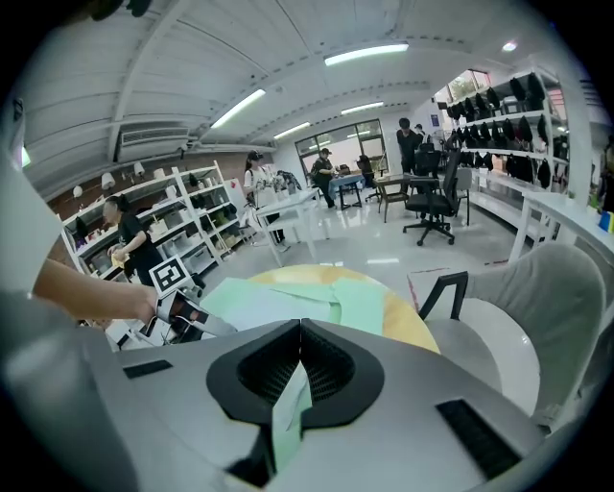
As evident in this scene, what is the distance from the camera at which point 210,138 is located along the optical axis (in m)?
2.84

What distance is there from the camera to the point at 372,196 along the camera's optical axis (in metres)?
3.33

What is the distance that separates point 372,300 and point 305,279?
0.675ft

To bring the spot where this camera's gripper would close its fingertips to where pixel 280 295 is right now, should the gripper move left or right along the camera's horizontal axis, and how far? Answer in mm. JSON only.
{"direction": "left", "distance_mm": 52}

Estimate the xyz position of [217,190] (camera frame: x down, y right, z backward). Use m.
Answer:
(-1.339, -1.989, -2.913)

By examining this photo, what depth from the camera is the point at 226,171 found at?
11.401 feet

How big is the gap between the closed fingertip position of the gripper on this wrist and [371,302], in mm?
179

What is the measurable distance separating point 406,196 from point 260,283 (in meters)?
2.51

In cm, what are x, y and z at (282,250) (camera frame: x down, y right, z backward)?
(1.8, -34.5, -228.8)

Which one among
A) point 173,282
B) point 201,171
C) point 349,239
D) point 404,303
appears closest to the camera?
point 173,282

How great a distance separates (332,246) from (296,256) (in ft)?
1.69

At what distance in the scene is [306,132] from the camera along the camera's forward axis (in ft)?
14.87

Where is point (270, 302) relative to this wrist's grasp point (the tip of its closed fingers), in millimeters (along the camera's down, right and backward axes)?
(80, -79, -242)

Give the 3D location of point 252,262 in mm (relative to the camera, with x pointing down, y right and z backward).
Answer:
(222, -840, -2294)

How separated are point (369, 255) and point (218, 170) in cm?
328.8

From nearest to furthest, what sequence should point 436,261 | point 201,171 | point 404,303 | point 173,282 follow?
point 173,282 < point 404,303 < point 436,261 < point 201,171

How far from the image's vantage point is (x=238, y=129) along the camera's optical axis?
3.05m

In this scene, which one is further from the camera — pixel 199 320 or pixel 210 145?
pixel 210 145

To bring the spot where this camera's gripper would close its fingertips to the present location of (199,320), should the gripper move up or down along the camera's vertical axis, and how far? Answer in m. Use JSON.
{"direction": "down", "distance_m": 0.064}

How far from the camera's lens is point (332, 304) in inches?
10.85

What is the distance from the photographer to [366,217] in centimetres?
251.8

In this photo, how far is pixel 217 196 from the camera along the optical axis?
2.97m

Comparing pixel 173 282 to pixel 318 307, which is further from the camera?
pixel 318 307

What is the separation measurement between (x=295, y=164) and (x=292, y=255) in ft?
15.00

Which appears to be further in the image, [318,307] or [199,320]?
[318,307]

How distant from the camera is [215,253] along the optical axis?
2.57 meters

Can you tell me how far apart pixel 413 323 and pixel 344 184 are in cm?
312.5
